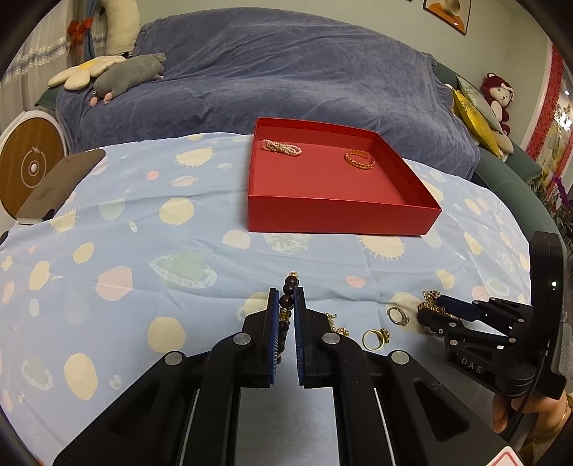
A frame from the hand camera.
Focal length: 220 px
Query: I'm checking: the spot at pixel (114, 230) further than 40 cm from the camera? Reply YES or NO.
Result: NO
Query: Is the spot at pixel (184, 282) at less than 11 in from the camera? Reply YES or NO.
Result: YES
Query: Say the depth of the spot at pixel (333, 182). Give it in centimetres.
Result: 32.8 cm, roughly.
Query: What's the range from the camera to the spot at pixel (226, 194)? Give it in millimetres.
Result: Its depth is about 275 mm.
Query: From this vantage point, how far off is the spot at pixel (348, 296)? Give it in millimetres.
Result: 198 mm, roughly.
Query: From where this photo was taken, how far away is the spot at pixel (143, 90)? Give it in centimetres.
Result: The depth is 66.6 cm.
